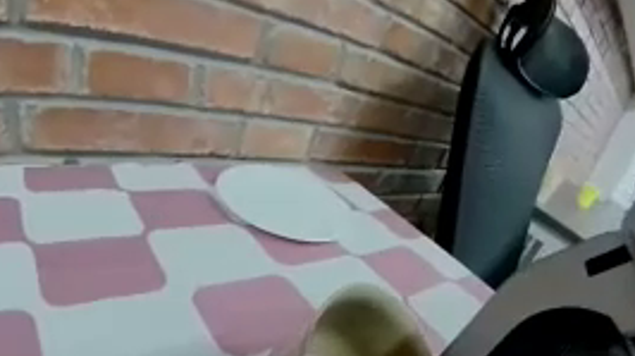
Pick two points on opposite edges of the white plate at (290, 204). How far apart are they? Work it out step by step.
Actual size ≈ 14.8 cm
Edges: (219, 185), (346, 217)
Size in the image = √((346 − 219)² + (217 − 185)²) = 131 px
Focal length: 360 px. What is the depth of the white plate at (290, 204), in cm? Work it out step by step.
Depth = focal length × actual size / size in the image = 360 × 14.8 / 131 = 40.7 cm
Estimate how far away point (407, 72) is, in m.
0.56
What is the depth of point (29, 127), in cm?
29.8
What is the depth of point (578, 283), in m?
0.10
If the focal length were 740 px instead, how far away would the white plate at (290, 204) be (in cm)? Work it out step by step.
Depth = focal length × actual size / size in the image = 740 × 14.8 / 131 = 83.6 cm
